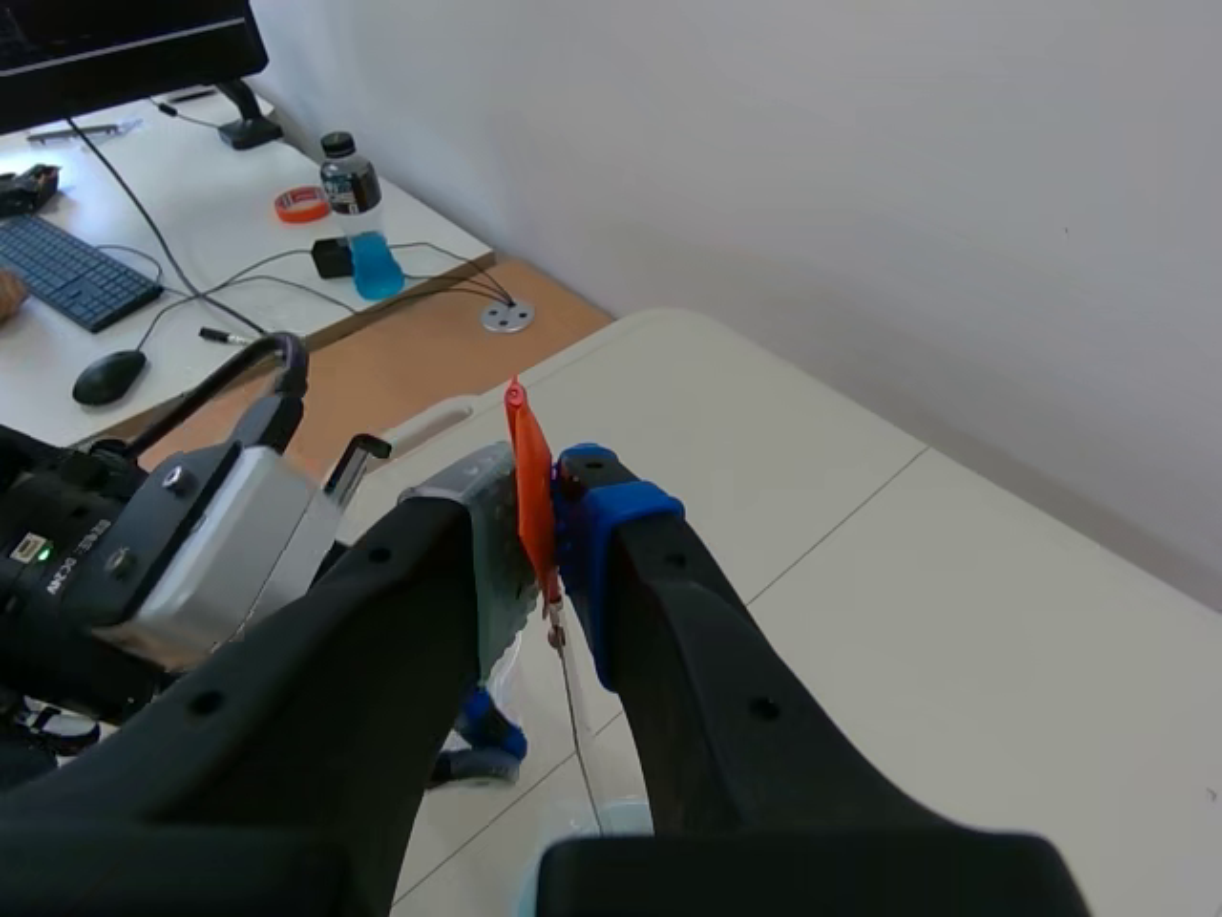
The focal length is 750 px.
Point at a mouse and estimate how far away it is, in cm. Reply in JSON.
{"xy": [107, 377], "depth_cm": 92.5}
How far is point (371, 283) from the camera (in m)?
1.060
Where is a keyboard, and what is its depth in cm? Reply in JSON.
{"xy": [62, 268], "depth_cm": 111.4}
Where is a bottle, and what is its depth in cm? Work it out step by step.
Location: (350, 176)
Edge pixels: (334, 132), (388, 297)
Size in pixels = √((388 - 334)² + (297 - 132)²) = 174 px
Actual size ≈ 22.8 cm
Depth = focal length × actual size / size in pixels = 750 × 22.8 / 174 = 98.3 cm
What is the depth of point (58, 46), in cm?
107.4
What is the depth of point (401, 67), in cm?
110.5
